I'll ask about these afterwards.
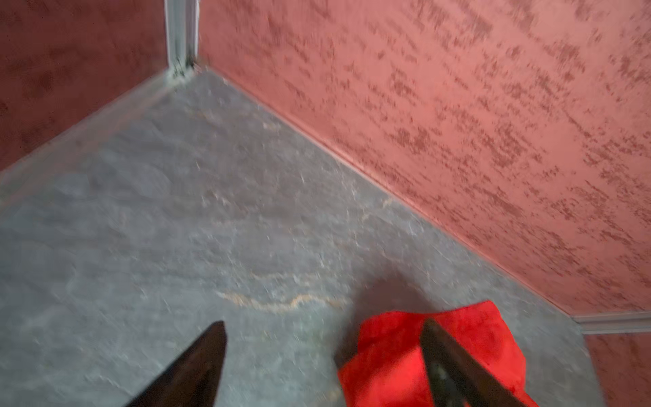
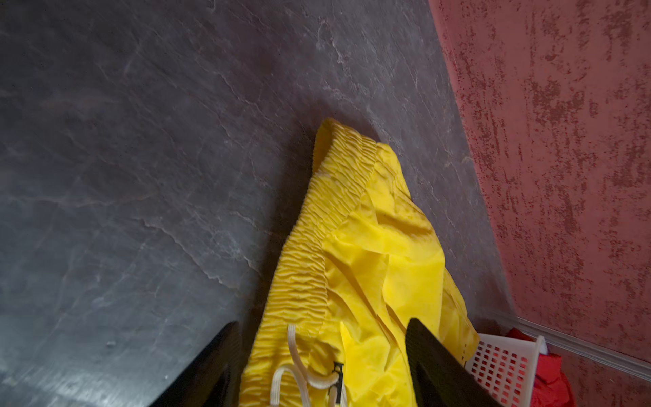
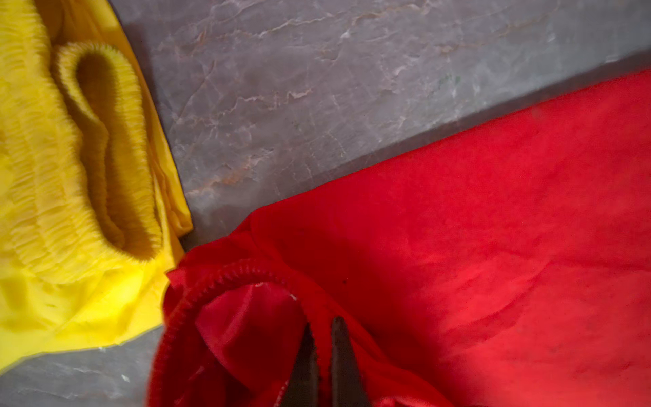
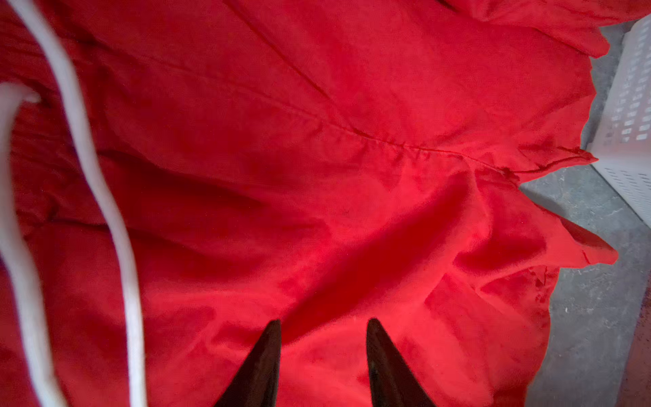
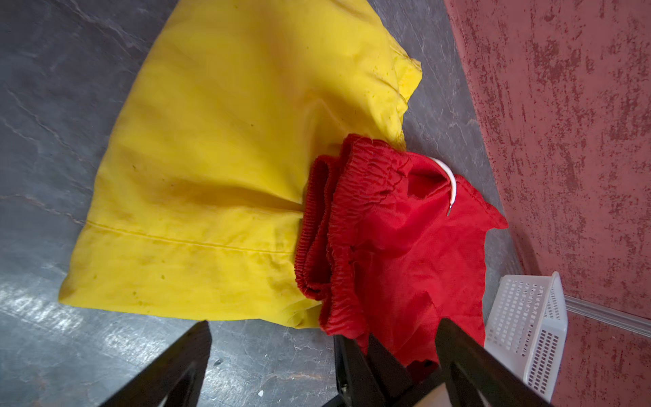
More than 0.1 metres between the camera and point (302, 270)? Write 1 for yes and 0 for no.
1
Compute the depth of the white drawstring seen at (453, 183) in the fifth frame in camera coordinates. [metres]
That's 0.277 metres.
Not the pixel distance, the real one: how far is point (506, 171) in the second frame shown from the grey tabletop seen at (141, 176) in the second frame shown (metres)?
roughly 0.563 metres
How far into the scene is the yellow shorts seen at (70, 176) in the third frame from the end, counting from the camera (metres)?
Close to 0.123 metres.
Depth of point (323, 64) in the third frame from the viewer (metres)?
0.141 metres from the camera.
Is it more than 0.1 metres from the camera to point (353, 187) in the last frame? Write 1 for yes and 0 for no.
1
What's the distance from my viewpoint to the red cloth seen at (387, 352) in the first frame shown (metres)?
The camera is 0.255 metres from the red cloth seen at (387, 352) in the first frame shown.
